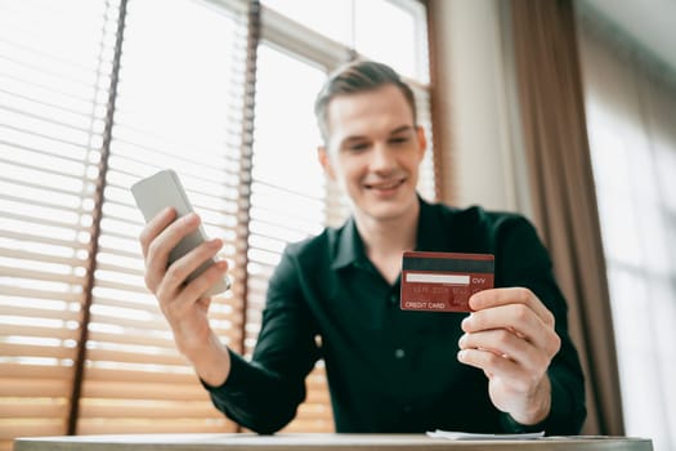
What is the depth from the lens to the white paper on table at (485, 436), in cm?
71.7
